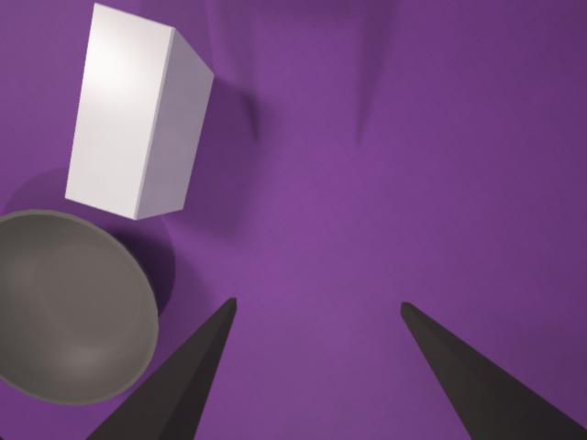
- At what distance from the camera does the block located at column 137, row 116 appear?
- 11.7 cm
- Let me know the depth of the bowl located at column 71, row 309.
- 18.7 cm
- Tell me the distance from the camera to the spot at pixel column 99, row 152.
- 12.0 cm
